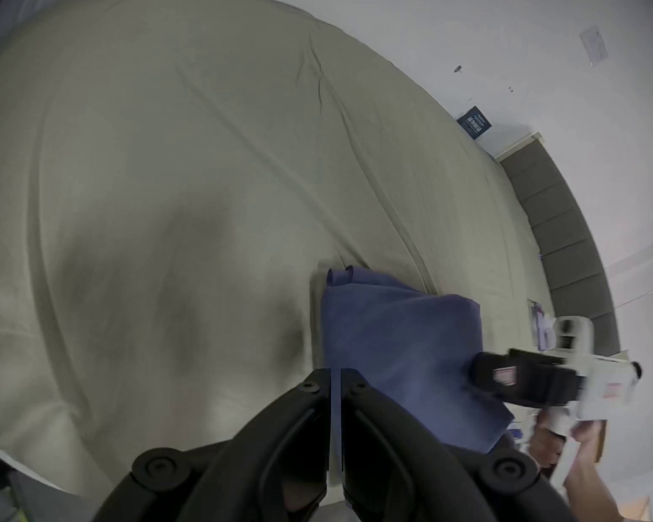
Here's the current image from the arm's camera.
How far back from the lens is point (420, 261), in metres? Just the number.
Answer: 0.245
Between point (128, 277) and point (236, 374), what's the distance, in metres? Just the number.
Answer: 0.081
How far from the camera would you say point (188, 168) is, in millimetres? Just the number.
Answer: 142
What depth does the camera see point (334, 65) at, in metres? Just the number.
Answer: 0.336
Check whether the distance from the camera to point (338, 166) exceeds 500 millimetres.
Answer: No.
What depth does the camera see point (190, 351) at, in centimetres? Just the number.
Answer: 11.1
